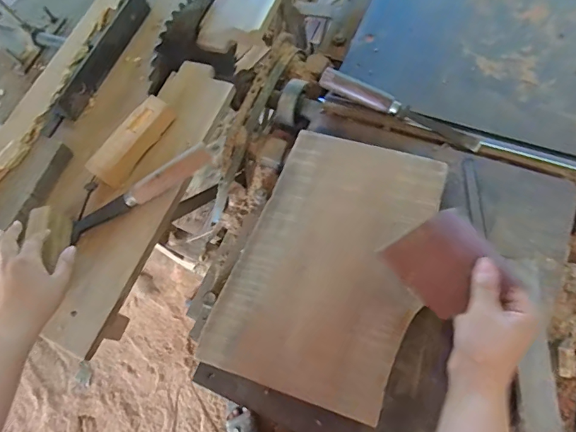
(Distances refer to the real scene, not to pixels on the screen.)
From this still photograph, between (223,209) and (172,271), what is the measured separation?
0.631 m

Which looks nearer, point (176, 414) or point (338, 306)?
point (338, 306)

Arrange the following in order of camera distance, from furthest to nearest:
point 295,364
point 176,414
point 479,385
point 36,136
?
point 176,414, point 36,136, point 295,364, point 479,385

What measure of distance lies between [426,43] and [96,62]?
0.556 m

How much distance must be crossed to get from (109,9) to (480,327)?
29.00 inches

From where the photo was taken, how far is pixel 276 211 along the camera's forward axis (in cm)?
59.3

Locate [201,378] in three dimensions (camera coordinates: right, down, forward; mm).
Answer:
(-119, 222, 558)

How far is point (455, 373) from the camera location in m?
0.369

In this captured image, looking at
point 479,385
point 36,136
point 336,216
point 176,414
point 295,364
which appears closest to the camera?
point 479,385

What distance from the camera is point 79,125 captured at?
0.684 meters

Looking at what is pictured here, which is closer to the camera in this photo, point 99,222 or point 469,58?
point 99,222

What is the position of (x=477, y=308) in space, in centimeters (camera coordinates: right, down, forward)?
(17.0, 8.3, 37.2)

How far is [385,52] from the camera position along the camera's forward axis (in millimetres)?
696

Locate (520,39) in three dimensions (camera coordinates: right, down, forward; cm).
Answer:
(38.0, -29.0, 67.8)

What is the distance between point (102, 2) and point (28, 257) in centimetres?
47.6

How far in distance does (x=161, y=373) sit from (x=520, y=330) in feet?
3.805

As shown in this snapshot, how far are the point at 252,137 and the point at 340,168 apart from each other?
0.199 metres

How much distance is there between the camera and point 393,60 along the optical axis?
69.0 centimetres

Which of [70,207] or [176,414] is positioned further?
[176,414]

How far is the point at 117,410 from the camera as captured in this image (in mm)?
1284

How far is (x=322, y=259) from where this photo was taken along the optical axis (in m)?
0.557

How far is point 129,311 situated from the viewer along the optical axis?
1.308 metres

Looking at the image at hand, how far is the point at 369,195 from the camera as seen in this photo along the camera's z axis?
1.866 feet
